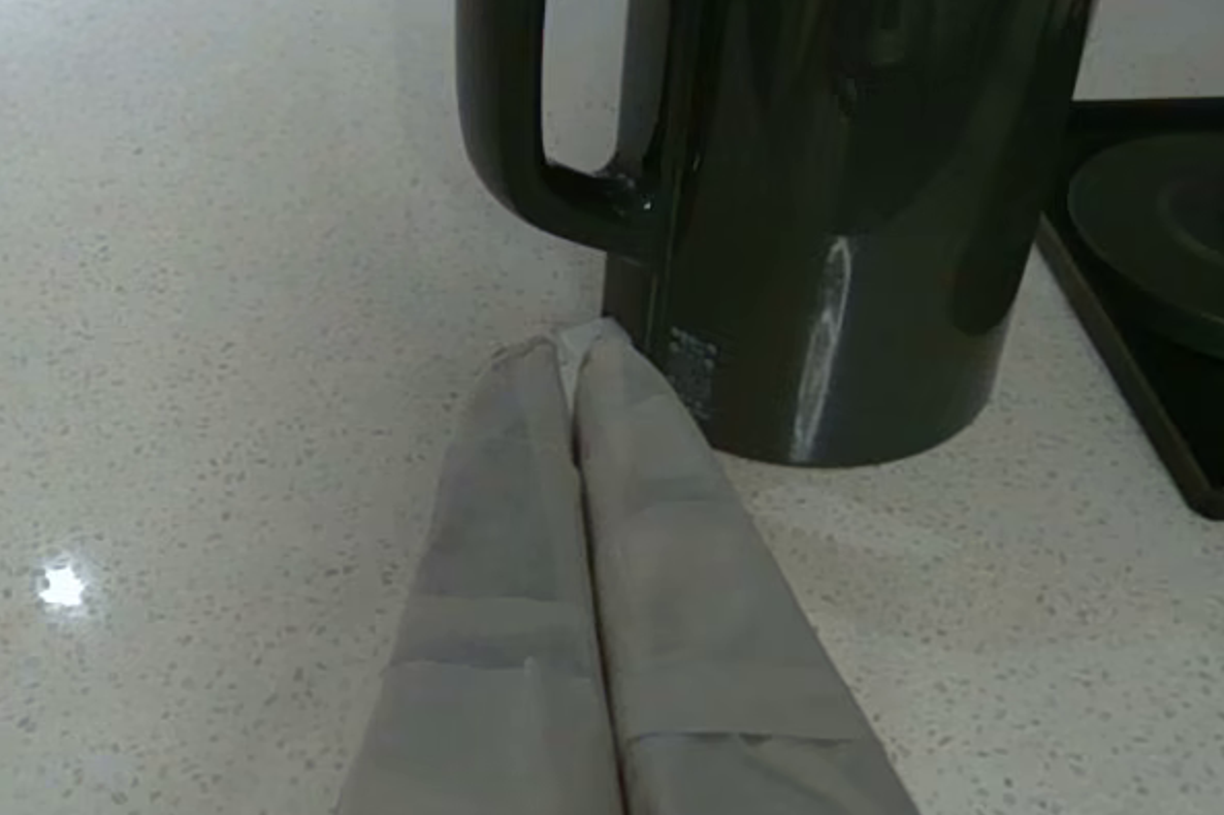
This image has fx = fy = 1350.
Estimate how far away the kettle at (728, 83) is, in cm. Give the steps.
Real span ≈ 17.2 cm
Edges: (457, 83), (1076, 83)
Span in the image = 1076 - 457 = 619 px
Depth = focal length * real span / span in the image = 1350 * 17.2 / 619 = 37.5 cm
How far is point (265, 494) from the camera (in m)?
0.46
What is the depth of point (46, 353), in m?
0.52
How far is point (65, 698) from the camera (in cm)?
39.9
